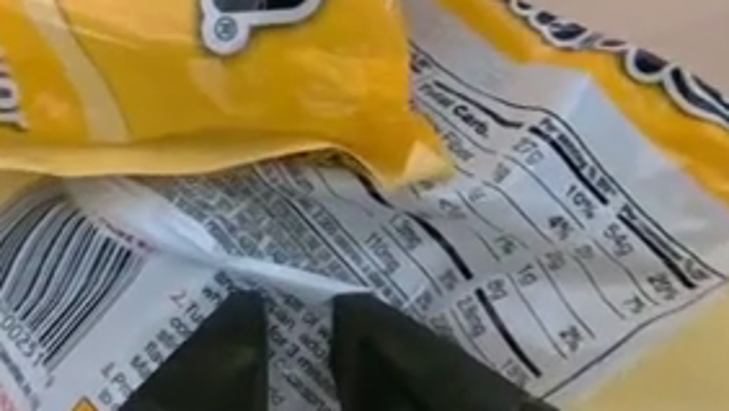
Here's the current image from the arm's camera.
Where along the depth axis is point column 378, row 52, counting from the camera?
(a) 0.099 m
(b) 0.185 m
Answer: (a)
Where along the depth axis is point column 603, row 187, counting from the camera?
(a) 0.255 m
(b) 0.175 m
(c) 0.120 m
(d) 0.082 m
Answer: (c)
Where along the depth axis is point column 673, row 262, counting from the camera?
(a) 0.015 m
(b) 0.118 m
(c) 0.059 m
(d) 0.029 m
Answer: (b)
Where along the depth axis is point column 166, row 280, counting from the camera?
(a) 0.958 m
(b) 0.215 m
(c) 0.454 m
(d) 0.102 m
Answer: (d)
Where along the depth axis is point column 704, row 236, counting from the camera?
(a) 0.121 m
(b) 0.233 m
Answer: (a)
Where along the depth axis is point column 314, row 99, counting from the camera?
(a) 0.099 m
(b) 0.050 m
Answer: (a)
